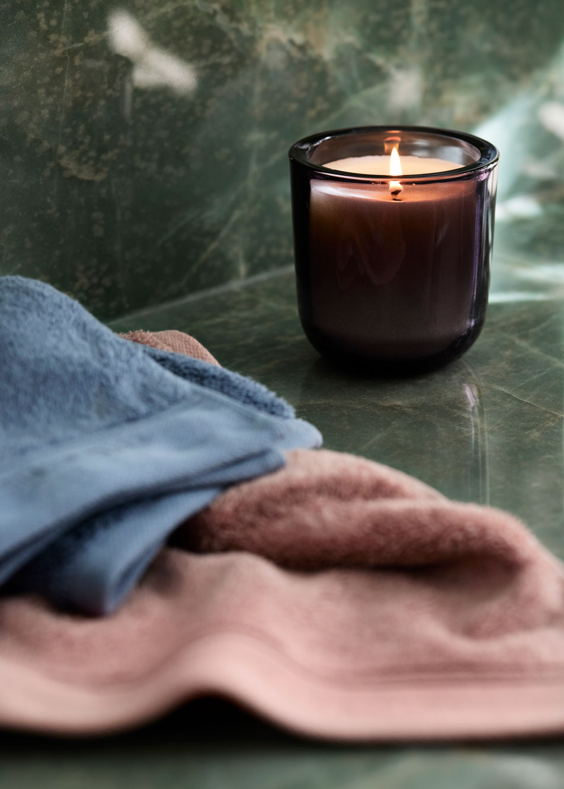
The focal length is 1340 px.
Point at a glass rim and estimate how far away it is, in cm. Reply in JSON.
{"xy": [443, 175], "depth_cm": 50.0}
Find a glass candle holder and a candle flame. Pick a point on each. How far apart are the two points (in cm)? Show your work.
Glass candle holder: at (393, 242), depth ≈ 50.9 cm
Candle flame: at (395, 170), depth ≈ 52.9 cm
Offset in the image plane ≈ 3.1 cm
Depth offset = 52.9 − 50.9 = 2.0 cm
Total distance = √(offset in the image plane² + depth offset²) = √(3.1² + 2.0²) = 3.7 cm
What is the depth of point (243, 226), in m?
0.639
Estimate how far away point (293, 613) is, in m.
0.394
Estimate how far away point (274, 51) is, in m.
0.614
